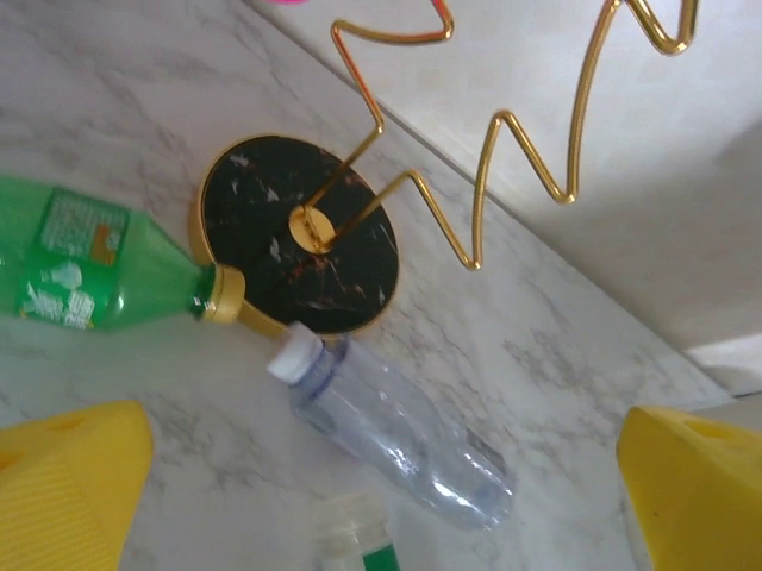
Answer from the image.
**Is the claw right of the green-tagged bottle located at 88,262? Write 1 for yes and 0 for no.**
1

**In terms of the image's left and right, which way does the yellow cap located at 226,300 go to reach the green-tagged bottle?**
left

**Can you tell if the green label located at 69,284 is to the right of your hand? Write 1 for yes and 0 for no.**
0

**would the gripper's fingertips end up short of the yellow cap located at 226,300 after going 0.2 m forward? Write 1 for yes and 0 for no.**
0

